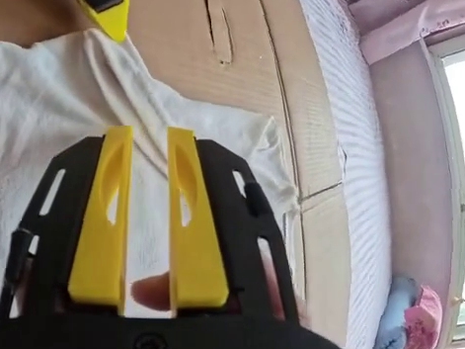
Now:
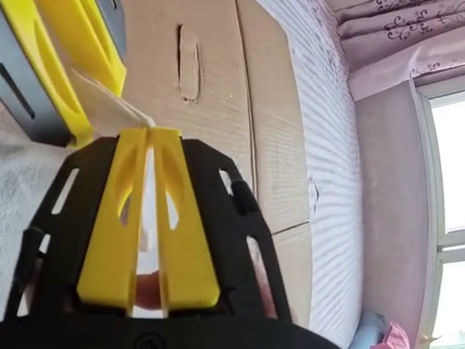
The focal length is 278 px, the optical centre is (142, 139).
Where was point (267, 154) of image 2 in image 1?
[299, 116]
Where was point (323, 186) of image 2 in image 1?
[349, 149]
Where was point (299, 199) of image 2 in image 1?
[332, 160]
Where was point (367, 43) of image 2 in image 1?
[375, 5]
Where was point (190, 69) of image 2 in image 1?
[221, 33]
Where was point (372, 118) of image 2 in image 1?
[387, 80]
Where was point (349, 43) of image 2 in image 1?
[357, 6]
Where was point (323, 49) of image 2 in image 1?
[334, 14]
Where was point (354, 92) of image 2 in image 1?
[367, 55]
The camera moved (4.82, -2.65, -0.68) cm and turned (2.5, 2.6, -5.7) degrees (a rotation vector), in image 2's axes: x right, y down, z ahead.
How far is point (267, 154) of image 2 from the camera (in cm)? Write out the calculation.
Same point in image 1: (299, 116)
Lens distortion: too large to triangulate
Estimated depth ≈ 59.8 cm
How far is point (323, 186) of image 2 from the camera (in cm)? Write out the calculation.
Same point in image 1: (349, 149)
Lens distortion: too large to triangulate
Estimated depth ≈ 94.8 cm
